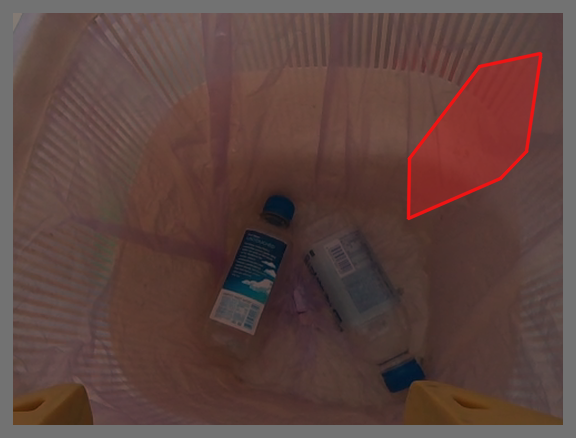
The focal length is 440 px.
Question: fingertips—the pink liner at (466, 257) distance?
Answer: That's about 263 mm.

